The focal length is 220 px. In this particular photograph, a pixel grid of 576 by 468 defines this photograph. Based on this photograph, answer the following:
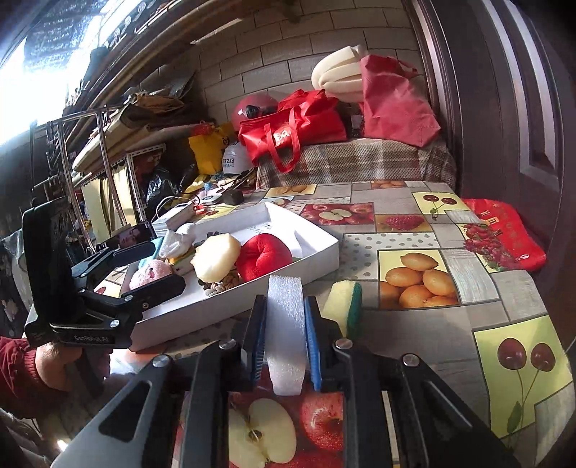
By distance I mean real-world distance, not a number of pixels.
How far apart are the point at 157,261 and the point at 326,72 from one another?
81.6 cm

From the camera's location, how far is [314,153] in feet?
2.418

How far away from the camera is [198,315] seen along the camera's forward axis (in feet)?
0.732

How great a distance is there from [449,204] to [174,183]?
3.914 feet

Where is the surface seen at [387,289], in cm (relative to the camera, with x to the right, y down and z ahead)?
(12.1, 5.3, 24.1)

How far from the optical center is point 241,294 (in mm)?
238

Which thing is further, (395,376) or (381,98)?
(381,98)

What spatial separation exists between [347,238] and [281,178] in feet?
1.841

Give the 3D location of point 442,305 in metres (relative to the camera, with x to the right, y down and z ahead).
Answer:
(0.171, 0.066, 0.192)

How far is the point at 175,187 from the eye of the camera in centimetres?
105.0

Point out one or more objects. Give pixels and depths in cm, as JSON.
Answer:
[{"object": "white tray", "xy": [317, 259], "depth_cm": 26.8}, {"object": "yellow-green sponge", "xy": [344, 299], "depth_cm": 18.8}, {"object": "fruit-print counter", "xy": [414, 223], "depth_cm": 35.2}]

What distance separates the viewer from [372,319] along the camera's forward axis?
20.9 centimetres

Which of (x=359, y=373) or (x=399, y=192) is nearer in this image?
(x=359, y=373)

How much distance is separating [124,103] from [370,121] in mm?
1154

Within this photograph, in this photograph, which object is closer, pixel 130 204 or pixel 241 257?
pixel 241 257

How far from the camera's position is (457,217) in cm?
34.2

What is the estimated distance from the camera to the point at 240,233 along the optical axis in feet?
1.477

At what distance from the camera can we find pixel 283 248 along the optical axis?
27.0 centimetres
